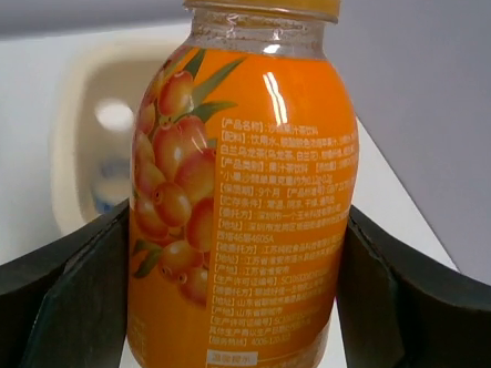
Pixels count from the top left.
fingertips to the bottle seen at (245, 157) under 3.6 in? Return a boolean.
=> True
